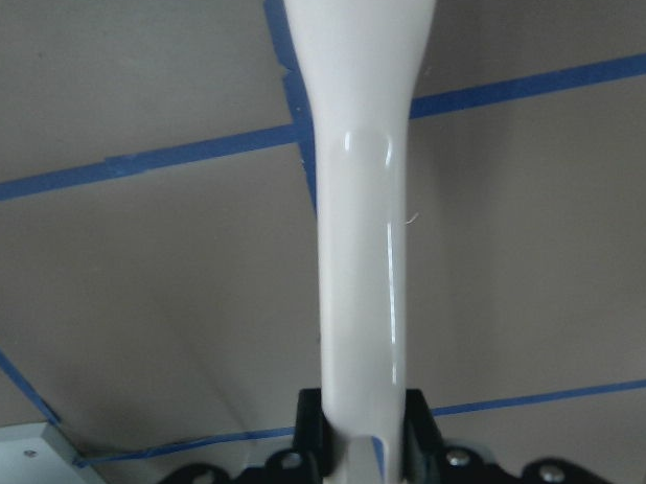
Pick the farther one: the hand brush located at (360, 254) or point (156, 244). Answer in a sentence.
Of the hand brush located at (360, 254) and point (156, 244), the one with the larger depth is point (156, 244).

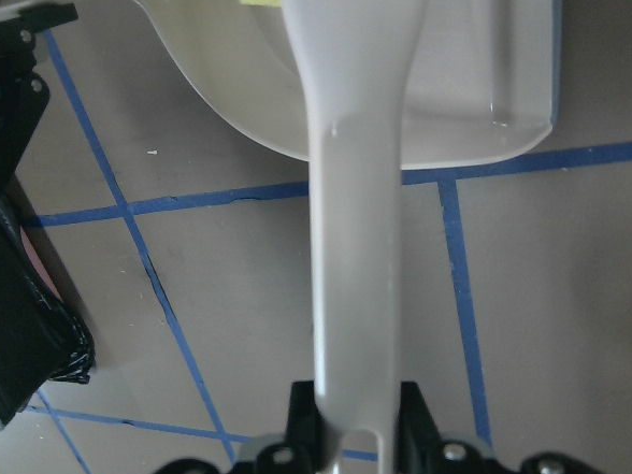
Pick the farther one: point (300, 132) or the stem located at (356, 254). Answer in a sentence.
Of point (300, 132) and the stem located at (356, 254), the one with the larger depth is point (300, 132).

